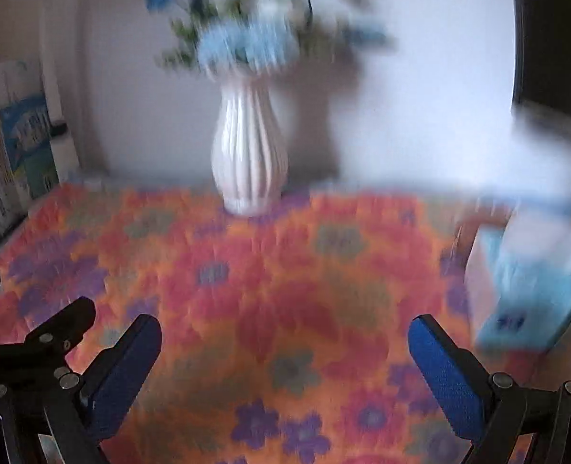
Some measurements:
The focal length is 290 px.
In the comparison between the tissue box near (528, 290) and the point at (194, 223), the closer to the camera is the tissue box near (528, 290).
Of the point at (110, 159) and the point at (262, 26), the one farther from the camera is the point at (110, 159).
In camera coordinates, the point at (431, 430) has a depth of 12.9cm.
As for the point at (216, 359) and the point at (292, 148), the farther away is the point at (292, 148).
